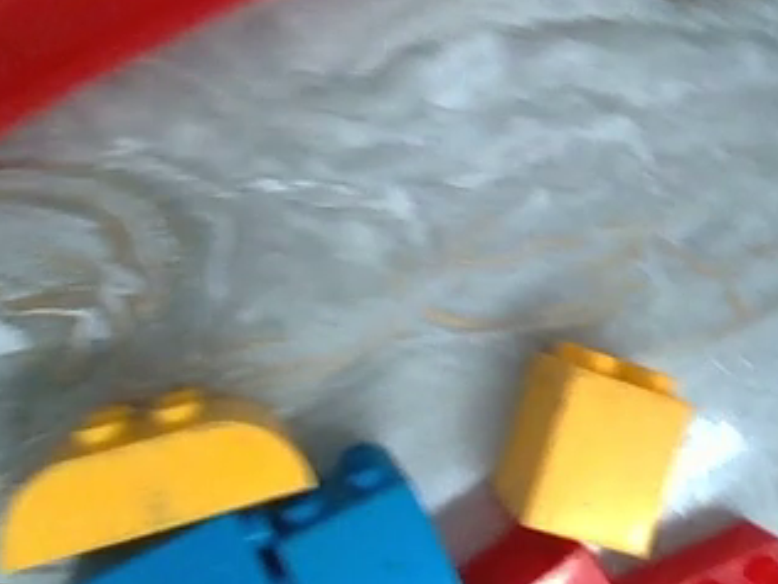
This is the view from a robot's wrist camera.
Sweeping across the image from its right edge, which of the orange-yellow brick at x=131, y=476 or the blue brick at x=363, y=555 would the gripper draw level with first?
the blue brick
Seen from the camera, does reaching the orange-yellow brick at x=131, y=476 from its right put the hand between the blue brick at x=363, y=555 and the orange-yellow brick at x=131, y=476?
yes
